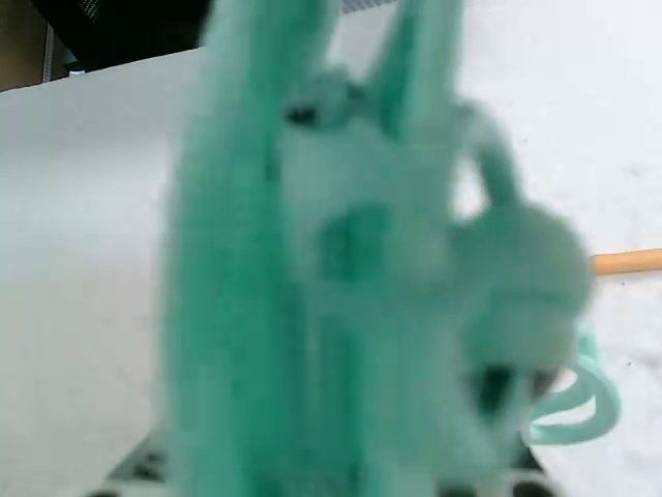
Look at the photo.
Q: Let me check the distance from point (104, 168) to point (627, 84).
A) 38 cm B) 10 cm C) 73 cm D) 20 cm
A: A)
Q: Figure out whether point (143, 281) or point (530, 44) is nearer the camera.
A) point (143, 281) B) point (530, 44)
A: A)
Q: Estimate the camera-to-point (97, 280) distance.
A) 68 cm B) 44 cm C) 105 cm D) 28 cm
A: D)
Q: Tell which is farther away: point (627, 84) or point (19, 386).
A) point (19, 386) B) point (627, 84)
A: B)
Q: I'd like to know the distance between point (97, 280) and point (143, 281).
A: 3 cm.
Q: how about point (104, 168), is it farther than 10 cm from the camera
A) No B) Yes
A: B)
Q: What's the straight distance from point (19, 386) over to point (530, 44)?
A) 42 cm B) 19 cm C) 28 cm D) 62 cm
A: A)
